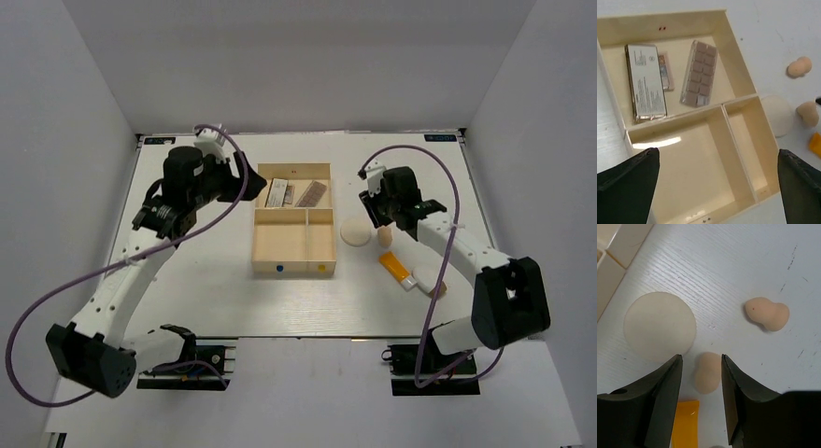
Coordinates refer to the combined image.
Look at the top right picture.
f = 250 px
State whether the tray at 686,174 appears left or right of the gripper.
Left.
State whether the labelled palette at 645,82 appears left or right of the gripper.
Left.
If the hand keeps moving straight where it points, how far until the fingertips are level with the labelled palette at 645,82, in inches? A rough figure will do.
The labelled palette at 645,82 is 9 inches ahead.
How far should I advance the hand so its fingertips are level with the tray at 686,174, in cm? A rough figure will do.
The tray at 686,174: 12 centimetres.
